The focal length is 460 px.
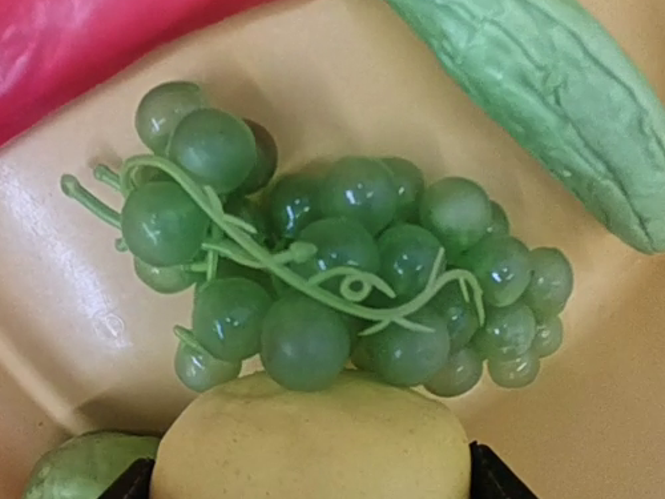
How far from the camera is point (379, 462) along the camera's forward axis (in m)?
0.075

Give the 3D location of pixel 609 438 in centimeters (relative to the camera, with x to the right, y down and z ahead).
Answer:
(9.1, 6.0, 12.2)

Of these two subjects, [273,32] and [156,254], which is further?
[273,32]

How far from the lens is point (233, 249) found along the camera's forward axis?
90 mm

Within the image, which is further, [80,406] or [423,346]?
[80,406]

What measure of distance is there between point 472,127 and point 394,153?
0.085 feet

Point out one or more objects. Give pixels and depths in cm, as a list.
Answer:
- yellow-green fruit (309, 481): 7.1 cm
- red pepper (83, 35): 7.4 cm
- green bumpy vegetable (548, 95): 9.3 cm

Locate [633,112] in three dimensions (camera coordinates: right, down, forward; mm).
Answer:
(75, -33, 94)

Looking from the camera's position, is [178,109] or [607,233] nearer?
[178,109]

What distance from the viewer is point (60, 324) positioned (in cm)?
12.6

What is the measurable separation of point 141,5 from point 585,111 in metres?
0.099

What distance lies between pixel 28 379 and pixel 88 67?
4.39 inches

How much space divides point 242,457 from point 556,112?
0.099m

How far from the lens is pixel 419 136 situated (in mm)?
127

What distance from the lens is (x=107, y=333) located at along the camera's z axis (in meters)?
0.130

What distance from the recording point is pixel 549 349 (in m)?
0.130

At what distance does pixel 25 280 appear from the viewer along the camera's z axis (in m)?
0.119

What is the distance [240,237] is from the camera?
0.290ft
